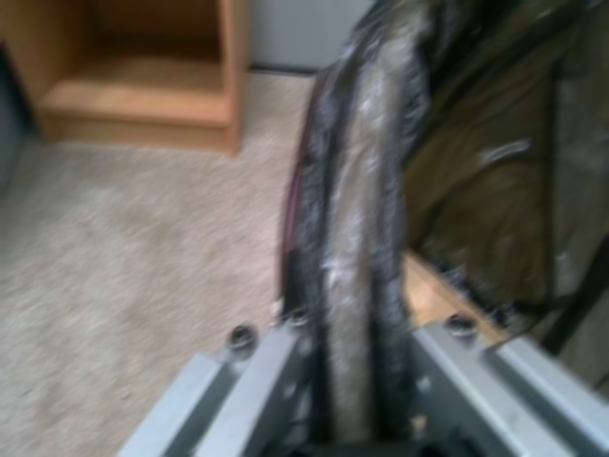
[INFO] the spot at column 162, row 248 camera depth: 52.8 centimetres
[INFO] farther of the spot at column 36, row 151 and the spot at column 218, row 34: the spot at column 218, row 34
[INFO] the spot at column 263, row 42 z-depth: 87.9 centimetres
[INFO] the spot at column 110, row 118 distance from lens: 64.2 centimetres
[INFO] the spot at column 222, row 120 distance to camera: 64.5 centimetres
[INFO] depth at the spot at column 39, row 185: 57.2 centimetres
